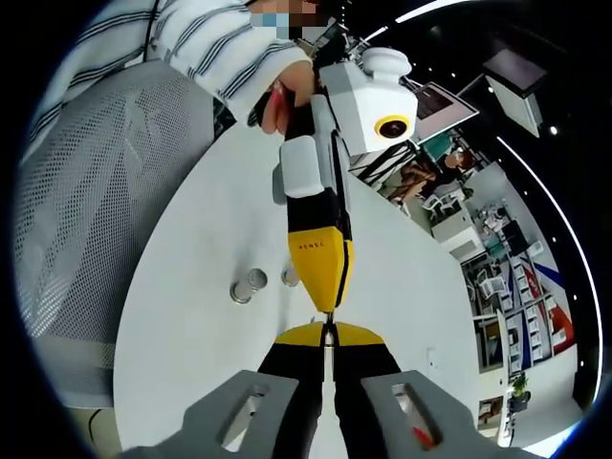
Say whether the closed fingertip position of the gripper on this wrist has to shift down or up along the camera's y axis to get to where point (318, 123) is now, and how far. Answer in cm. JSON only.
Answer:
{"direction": "up", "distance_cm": 12.4}

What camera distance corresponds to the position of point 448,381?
1.249 feet

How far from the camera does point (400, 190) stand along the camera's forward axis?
2.046 m

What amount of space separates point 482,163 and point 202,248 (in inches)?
259.68

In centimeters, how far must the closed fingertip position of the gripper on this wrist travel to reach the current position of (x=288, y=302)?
13.5

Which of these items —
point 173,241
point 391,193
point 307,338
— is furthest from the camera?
point 391,193

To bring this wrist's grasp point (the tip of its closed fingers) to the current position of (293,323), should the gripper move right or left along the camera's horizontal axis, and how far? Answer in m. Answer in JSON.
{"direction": "left", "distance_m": 0.037}

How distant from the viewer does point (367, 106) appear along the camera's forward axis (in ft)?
0.369

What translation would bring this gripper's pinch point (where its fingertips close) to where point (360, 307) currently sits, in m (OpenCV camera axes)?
(0.065, 0.061, 0.196)

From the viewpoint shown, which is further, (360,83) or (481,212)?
(481,212)

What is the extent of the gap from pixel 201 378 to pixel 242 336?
0.234ft

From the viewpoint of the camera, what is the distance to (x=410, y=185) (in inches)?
76.76

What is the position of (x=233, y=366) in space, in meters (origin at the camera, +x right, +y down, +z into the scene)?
(-0.091, 0.141, 0.169)

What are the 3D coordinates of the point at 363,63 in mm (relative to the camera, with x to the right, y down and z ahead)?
(32, -122, 104)

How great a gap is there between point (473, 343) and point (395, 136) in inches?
38.89

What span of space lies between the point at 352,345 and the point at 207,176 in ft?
0.952

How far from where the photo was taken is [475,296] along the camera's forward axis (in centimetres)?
327.6

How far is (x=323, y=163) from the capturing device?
0.329ft

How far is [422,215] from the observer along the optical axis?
3222 mm

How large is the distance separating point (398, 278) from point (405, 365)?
0.655 feet

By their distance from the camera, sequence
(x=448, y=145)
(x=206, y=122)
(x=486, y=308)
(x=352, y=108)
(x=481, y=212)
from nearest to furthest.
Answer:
(x=352, y=108)
(x=206, y=122)
(x=448, y=145)
(x=486, y=308)
(x=481, y=212)

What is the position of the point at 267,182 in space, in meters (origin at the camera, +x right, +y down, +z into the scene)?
(-0.088, -0.089, 0.331)

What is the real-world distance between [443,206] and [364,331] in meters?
3.687

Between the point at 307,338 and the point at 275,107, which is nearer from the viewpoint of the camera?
the point at 307,338

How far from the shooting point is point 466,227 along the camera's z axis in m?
2.637

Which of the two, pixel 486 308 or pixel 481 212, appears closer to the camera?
pixel 486 308

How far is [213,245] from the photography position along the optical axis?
0.738 ft
